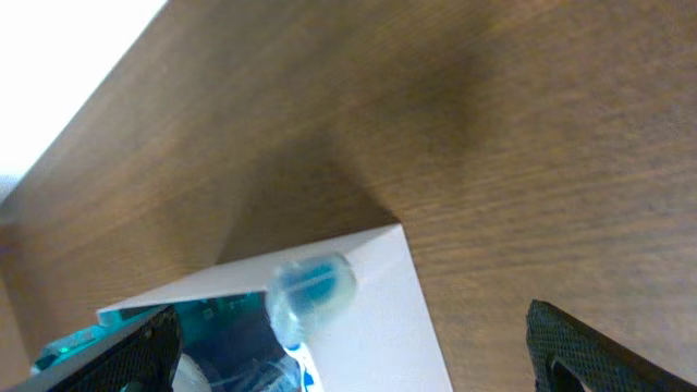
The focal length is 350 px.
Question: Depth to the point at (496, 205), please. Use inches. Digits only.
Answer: 6.6

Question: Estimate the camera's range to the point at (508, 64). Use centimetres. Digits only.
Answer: 15.5

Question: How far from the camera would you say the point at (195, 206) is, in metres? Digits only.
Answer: 0.312

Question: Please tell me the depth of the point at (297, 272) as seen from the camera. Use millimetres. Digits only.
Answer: 133

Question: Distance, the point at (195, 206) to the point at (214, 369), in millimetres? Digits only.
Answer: 171

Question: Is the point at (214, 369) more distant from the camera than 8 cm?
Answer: yes

